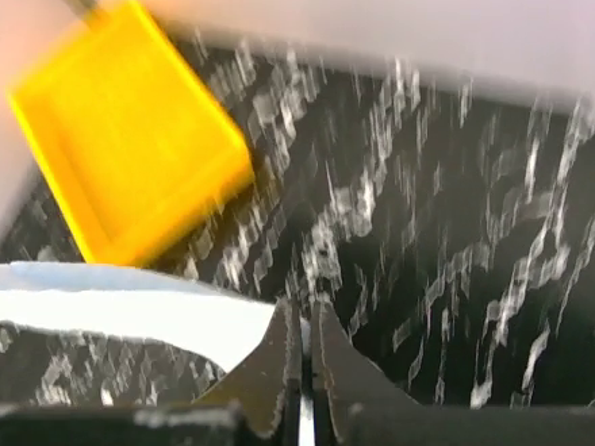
does pixel x=141, y=256 sit closer to the lens than pixel x=545, y=264 does
Return a boolean.
false
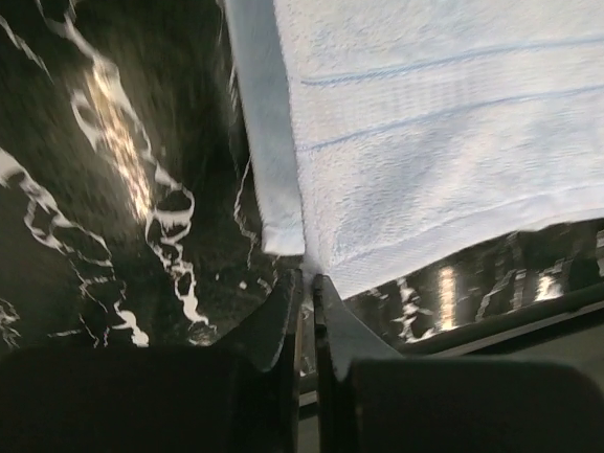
does pixel x=163, y=15 sit closer to the lens than pixel x=546, y=234 does
Return a boolean.
true
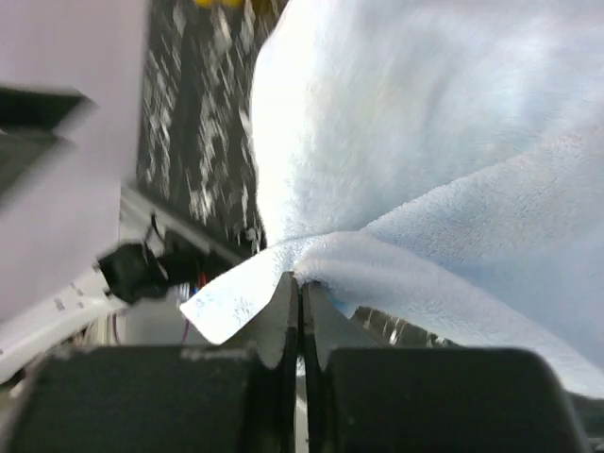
does pixel x=61, y=52 sit closer to the lens than pixel x=99, y=236 does
Return a boolean.
true
